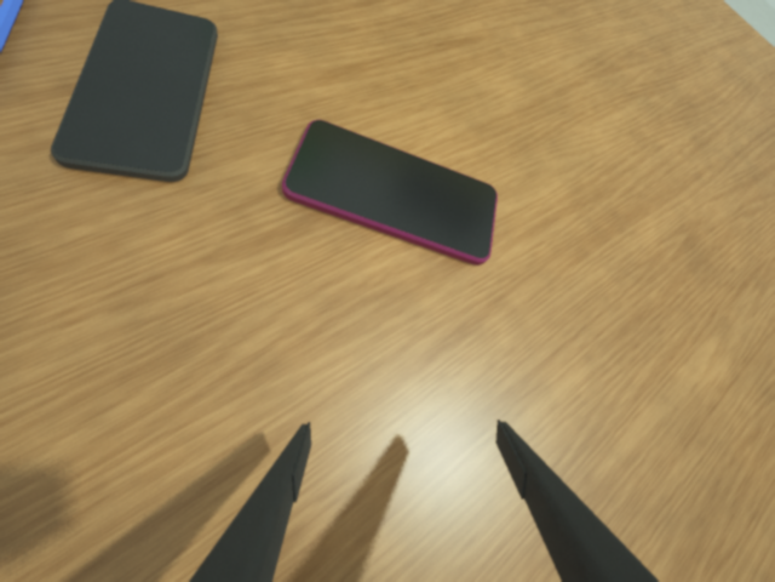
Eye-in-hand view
### aim check on the phone at x=392, y=192, tolerance 4 cm
nope

### How do I reposition the tool tip sideways and up or down so it's aimed at the pencil at x=7, y=18? Use cm.
left: 23.9 cm, up: 20.1 cm

### How far apart are the jaw tips and the phone at x=138, y=95? Use cm.
25.6 cm

### What planar nudge makes the fingers point straight at the spot at x=494, y=47? Use cm.
right: 10.2 cm, up: 23.1 cm

### If the gripper were to line up with the spot at x=47, y=57, would it shift left or right?
left

### How much do the fingers need to go left or right to get in line with the spot at x=176, y=195? Use cm.
left: 13.1 cm

### In the robot's wrist image, does the tool tip move up or down to aim at the spot at x=47, y=57?
up

